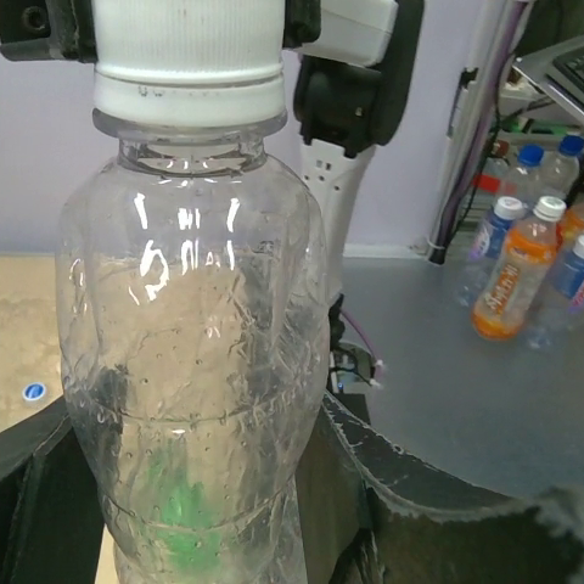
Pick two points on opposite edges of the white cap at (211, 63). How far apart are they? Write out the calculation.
True size: about 2.9 cm
Opposite edges: (97, 63), (281, 63)
Size in pixels = 281 - 97 = 184 px
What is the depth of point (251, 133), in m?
0.085
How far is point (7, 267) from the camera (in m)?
0.896
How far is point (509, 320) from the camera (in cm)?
75.2
